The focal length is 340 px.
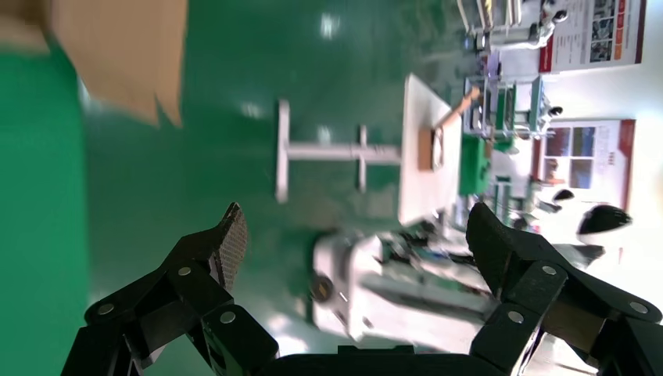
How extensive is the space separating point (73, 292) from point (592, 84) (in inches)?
200.19

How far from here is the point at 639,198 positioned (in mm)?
3764

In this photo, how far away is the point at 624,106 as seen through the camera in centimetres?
383.2

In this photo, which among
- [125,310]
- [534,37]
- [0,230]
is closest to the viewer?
[125,310]

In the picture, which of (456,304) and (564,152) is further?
(564,152)

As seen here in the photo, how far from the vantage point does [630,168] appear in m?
3.803

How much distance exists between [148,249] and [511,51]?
475.3cm

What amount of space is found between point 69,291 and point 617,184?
16.288 feet

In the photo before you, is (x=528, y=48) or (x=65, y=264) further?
(x=528, y=48)

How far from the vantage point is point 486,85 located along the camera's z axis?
4.117 meters

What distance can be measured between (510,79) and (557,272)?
15.614ft

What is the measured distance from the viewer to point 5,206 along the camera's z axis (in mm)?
284

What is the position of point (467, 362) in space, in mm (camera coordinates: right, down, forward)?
(26, 33, 66)

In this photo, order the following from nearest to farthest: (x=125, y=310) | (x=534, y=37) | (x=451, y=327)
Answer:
(x=125, y=310) < (x=451, y=327) < (x=534, y=37)

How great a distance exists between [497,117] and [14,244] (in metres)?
4.451

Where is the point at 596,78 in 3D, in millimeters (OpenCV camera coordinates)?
(3070, -1320, 3948)

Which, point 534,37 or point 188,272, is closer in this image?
point 188,272

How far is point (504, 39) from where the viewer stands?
13.142 ft

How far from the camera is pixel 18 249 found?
29.8cm

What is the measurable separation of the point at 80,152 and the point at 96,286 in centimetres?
14.2

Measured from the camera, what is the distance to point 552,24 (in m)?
3.776

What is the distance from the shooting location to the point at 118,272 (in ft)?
1.255

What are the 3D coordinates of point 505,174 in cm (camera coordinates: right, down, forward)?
(201.8, -20.4, 399.0)
